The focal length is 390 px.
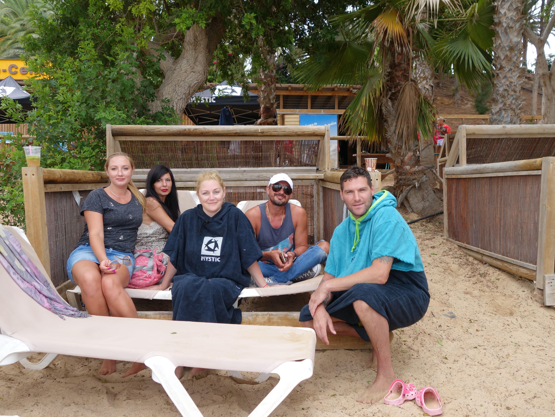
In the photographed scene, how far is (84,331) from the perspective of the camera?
2.16m

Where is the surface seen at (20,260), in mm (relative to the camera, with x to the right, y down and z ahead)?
(-1571, 316, 2439)

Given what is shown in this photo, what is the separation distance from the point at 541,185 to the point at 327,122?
10151 mm

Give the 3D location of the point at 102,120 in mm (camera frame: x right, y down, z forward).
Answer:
(-1923, -968, 4364)

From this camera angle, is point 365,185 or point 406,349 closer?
point 365,185

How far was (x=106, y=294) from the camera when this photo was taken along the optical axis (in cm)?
268

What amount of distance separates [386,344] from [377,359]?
4.1 inches

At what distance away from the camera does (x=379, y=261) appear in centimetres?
235

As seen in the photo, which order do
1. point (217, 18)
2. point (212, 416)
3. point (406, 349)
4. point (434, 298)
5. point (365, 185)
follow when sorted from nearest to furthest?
1. point (212, 416)
2. point (365, 185)
3. point (406, 349)
4. point (434, 298)
5. point (217, 18)

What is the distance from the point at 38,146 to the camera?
3.82m

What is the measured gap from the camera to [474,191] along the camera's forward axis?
14.6 ft

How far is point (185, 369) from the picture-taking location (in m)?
2.60

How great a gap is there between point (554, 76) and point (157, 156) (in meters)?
12.9

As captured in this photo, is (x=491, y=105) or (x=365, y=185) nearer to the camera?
(x=365, y=185)

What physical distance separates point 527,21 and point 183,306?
9.70 metres

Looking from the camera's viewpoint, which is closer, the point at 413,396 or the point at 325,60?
the point at 413,396

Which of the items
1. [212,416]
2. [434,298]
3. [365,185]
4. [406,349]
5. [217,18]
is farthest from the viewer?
[217,18]

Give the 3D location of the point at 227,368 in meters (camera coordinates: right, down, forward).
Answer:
(-0.23, 0.73, 1.80)

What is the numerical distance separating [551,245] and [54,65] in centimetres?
587

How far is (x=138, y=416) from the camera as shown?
209 centimetres

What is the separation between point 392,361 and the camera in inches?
108

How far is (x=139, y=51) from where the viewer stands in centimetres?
538

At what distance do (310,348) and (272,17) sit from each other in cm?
517
